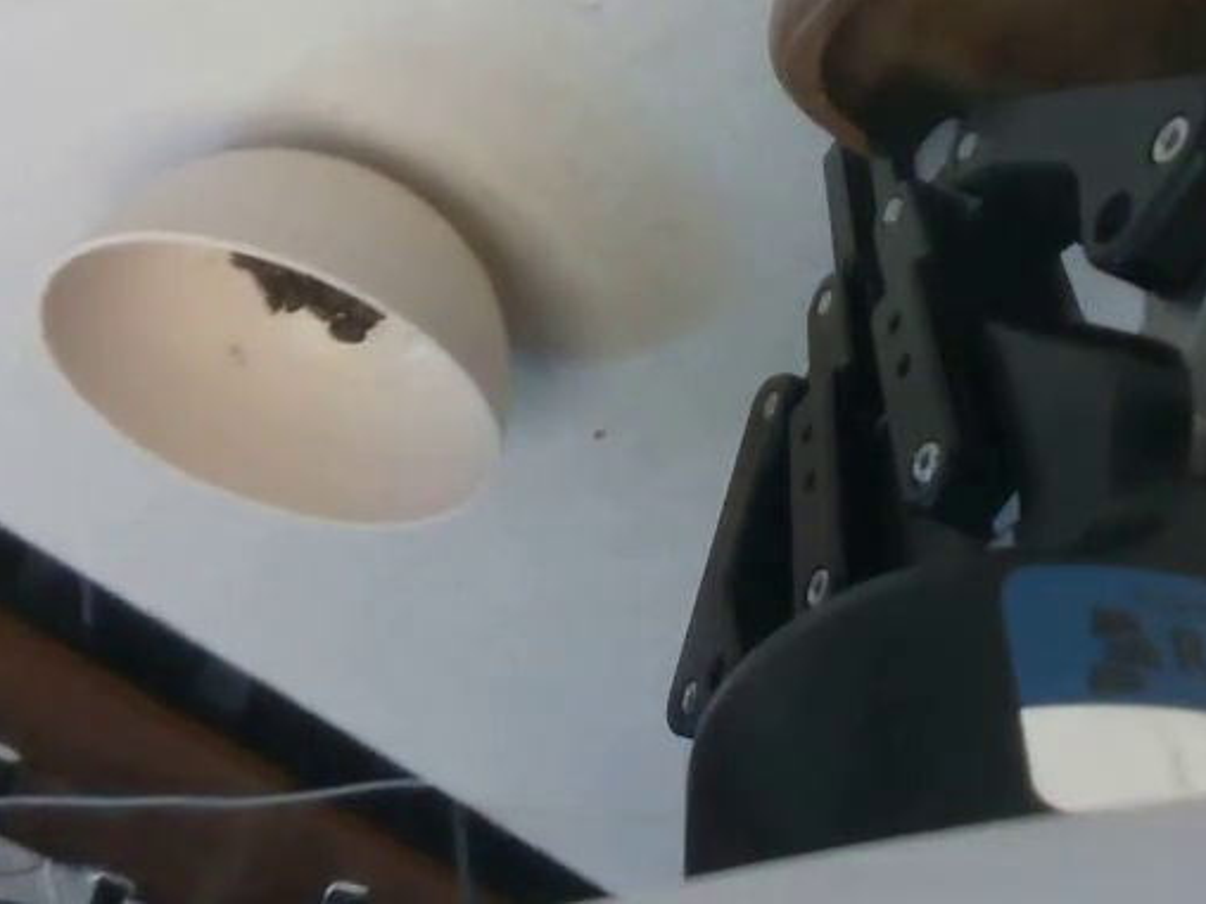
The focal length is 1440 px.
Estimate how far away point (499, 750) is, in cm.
67.8
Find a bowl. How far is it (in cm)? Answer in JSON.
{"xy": [278, 342], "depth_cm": 41.8}
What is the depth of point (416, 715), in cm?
66.5
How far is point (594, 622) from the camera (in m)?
0.554
